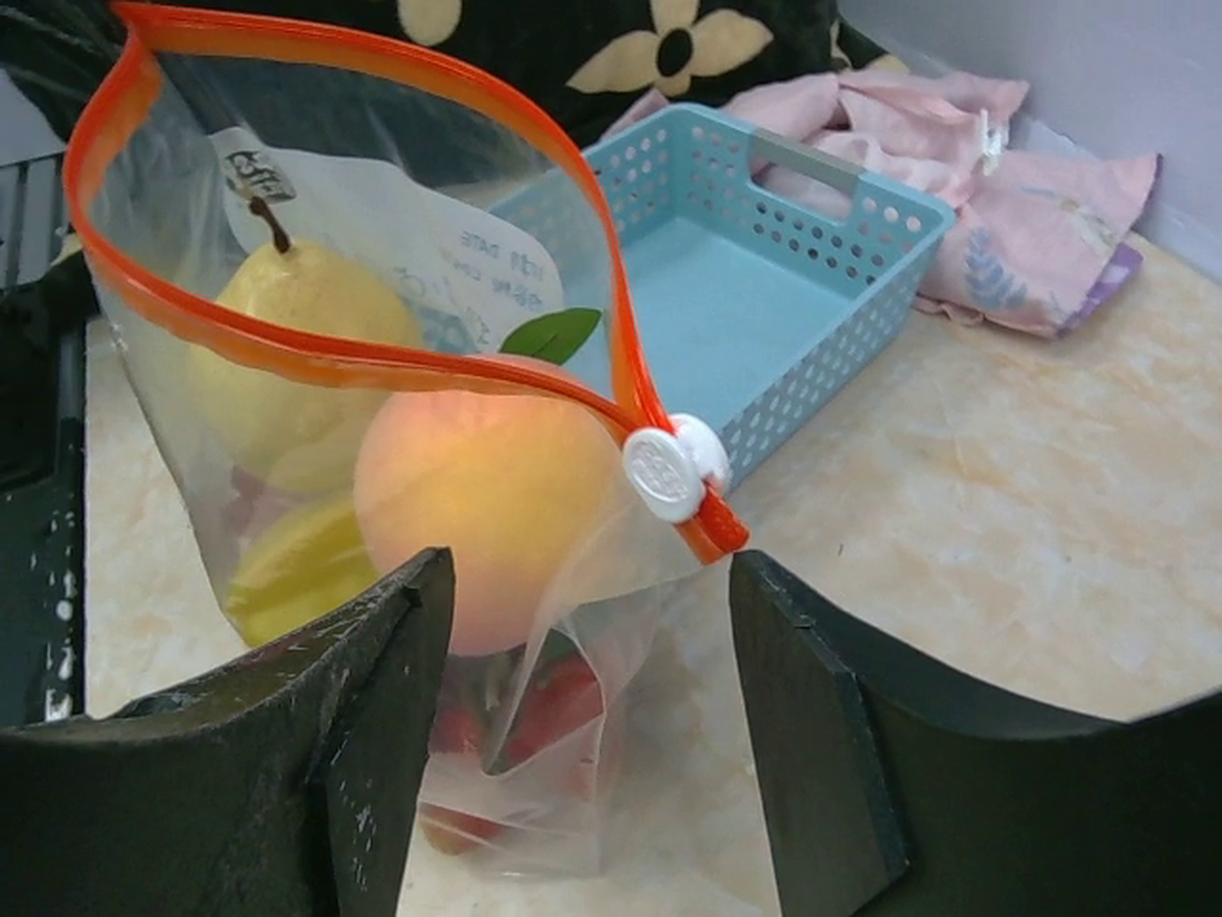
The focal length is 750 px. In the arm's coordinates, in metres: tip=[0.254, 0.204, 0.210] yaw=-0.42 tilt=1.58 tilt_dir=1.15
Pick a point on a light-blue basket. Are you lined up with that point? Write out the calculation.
Light-blue basket: at (766, 297)
Where the gripper would land if it went straight down: (608, 835)
Offset right in the picture ≈ 0.106 m
Offset up in the picture ≈ 0.326 m
Picture right, in the arm's axes = (cos(yaw), sin(yaw)) = (cos(-0.42), sin(-0.42)) = (0.913, -0.408)
Picture up, in the arm's axes = (-sin(yaw), cos(yaw)) = (0.408, 0.913)
Move = offset right × picture right + offset up × picture up = 0.106 × (0.913, -0.408) + 0.326 × (0.408, 0.913) = (0.230, 0.254) m
Target = tip + move = (0.254, 0.204) + (0.230, 0.254) = (0.484, 0.458) m
Length of the move = √(0.230² + 0.254²) = 0.343 m
Lined up (within 0.02 m)? 0.343 ≥ 0.02, so no
